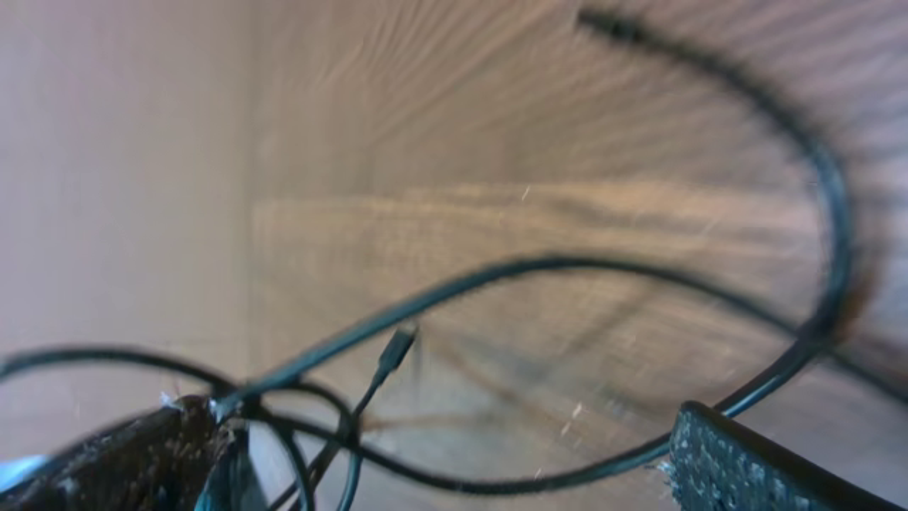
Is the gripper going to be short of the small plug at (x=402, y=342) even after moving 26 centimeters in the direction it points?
No.

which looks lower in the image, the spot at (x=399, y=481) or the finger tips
The spot at (x=399, y=481).

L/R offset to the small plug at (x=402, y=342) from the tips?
3 centimeters to the left.

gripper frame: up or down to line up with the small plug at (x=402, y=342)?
Down.

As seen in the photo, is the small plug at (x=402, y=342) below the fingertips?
No.

